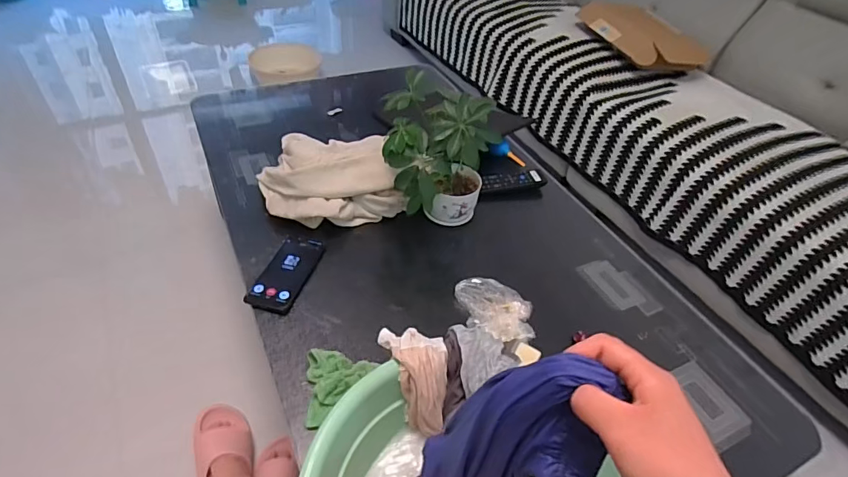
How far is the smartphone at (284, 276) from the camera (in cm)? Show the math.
Edge pixels: (308, 239), (264, 310)
Physical size across the view ≈ 14.2 cm
Apparent size = √((308 − 264)² + (310 − 239)²) = 84 px
Focal length ≈ 480 px
Depth = focal length × physical size ÷ apparent size = 480 × 14.2 ÷ 84 = 81.1 cm
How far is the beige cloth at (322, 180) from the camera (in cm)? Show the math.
Edge pixels: (256, 175), (396, 174)
Physical size across the view ≈ 27.2 cm
Apparent size = √((396 − 256)² + (175 − 174)²) = 140 px
Depth = focal length × physical size ÷ apparent size = 480 × 27.2 ÷ 140 = 93.3 cm
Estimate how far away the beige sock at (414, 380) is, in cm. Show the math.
Edge pixels: (386, 328), (426, 437)
Physical size across the view ≈ 14.3 cm
Apparent size = √((426 − 386)² + (437 − 328)²) = 116 px
Depth = focal length × physical size ÷ apparent size = 480 × 14.3 ÷ 116 = 59.2 cm
